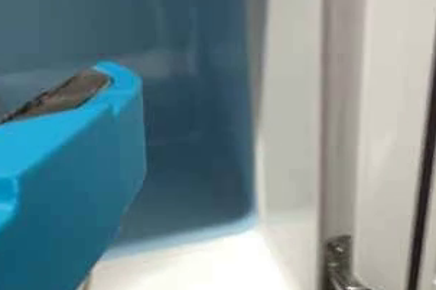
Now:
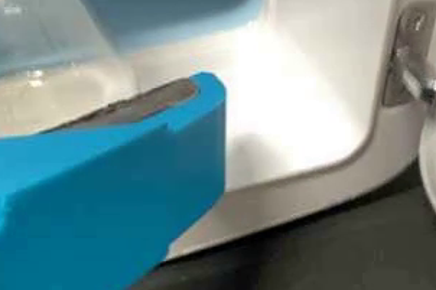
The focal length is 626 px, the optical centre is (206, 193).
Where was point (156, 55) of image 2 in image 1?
[182, 251]
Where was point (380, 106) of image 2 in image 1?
out of view
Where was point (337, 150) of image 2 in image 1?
out of view
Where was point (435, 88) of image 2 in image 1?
out of view
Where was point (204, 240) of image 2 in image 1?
out of view
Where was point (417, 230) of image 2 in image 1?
out of view
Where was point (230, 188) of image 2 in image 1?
out of view
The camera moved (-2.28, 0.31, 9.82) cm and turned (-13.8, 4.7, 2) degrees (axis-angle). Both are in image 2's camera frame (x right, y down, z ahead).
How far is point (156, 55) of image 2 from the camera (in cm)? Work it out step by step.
Same point in image 1: (182, 251)
Lens distortion: small
With the camera's turn undone = (182, 251) rotated by (13.8, -4.7, -2) degrees = (129, 101)
Shift in y = 101 − 55 = 46 px
Pixels from centre = 101 − 193 = -92 px
Depth = (focal length × move down − pixels from centre × move ahead) ÷ shift = (626 × 0.31 − (-92) × 9.82) ÷ 46 = (194.06 − (-903.44)) ÷ 46 = 1097.5 ÷ 46 = 23.9 cm
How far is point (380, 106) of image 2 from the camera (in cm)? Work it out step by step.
Same point in image 1: out of view, so can't triangulate
Depth ≈ 18.8 cm
